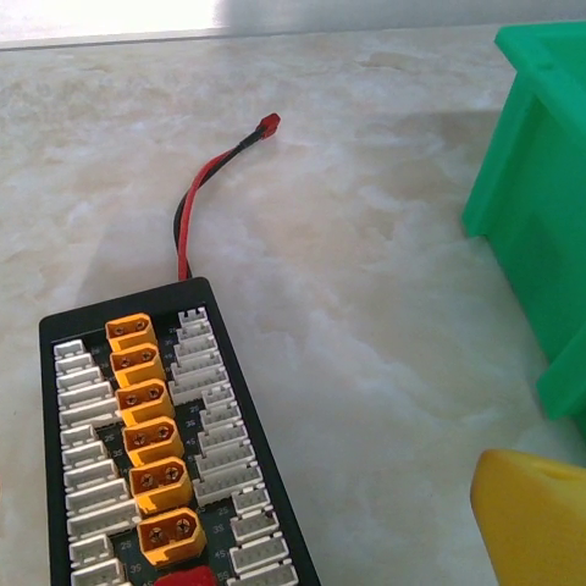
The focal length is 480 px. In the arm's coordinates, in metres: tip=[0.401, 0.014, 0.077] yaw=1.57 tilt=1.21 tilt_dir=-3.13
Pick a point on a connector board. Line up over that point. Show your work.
Connector board: pixel (164, 452)
Going straight down, the gripper lands at: (237, 545)
Error right in the picture ≈ -0.021 m
Error up in the picture ≈ 0.023 m
Picture right, in the arm's axes = (cos(yaw), sin(yaw)) = (cos(1.57), sin(1.57)) = (0.001, 1.000)
Picture up, in the arm's axes = (-sin(yaw), cos(yaw)) = (-1.000, 0.001)
Move = error right × picture right + error up × picture up = -0.021 × (0.001, 1.000) + 0.023 × (-1.000, 0.001) = (-0.023, -0.021) m
Target = tip + move = (0.401, 0.014) + (-0.023, -0.021) = (0.378, -0.007) m
Length of the move = √((-0.023)² + (-0.021)²) = 0.031 m
Lined up before moving (within 0.02 m)? 0.031 ≥ 0.02, so no
